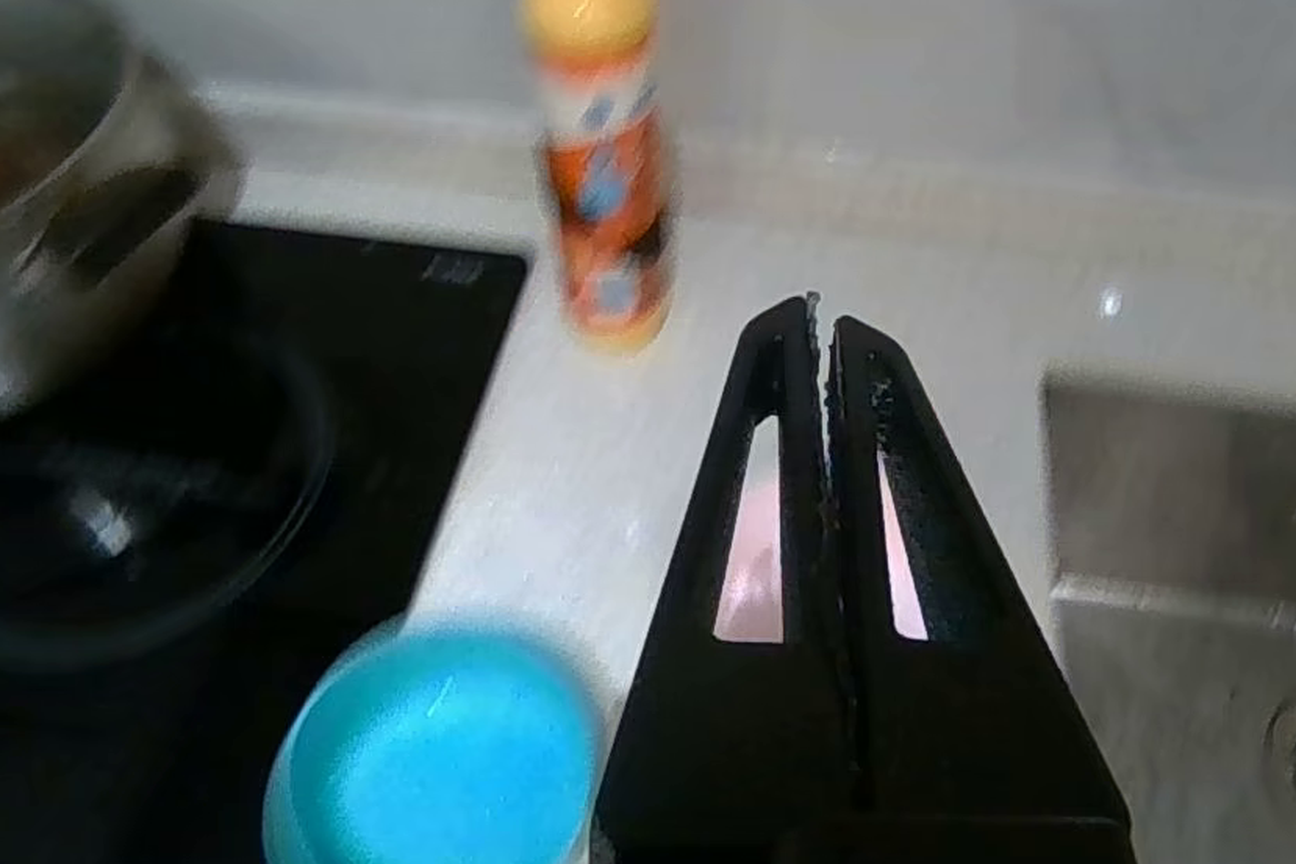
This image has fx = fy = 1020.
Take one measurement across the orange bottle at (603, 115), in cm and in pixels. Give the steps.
Actual size ≈ 4.8 cm
Edge pixels: (544, 119), (653, 112)
Apparent size = √((653 - 544)² + (119 - 112)²) = 109 px
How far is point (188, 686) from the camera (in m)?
0.42
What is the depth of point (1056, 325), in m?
0.56
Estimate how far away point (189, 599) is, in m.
0.44
